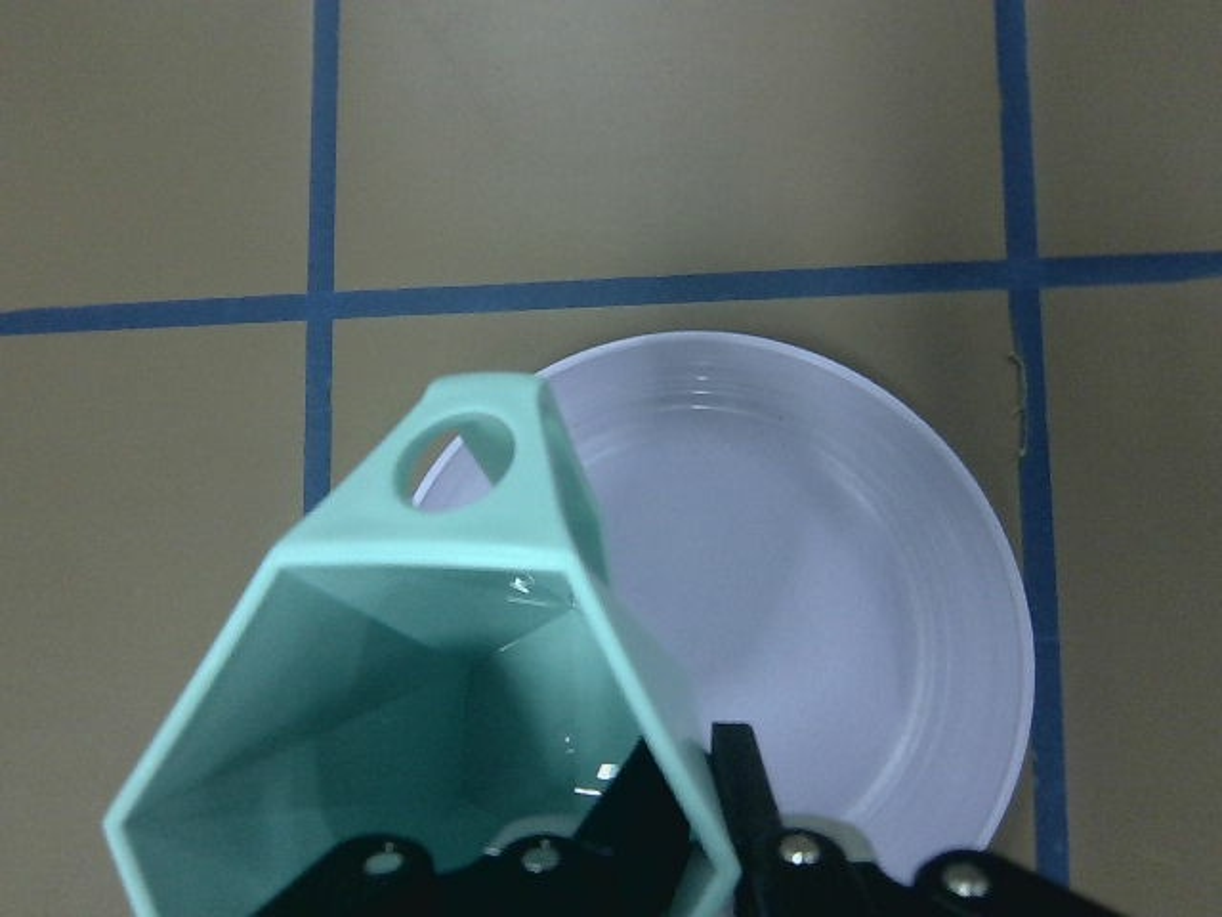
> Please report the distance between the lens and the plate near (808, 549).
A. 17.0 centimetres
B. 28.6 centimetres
B.
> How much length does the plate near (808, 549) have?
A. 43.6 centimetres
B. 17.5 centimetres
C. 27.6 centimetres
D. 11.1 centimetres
B.
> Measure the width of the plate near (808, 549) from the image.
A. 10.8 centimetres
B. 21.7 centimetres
A.
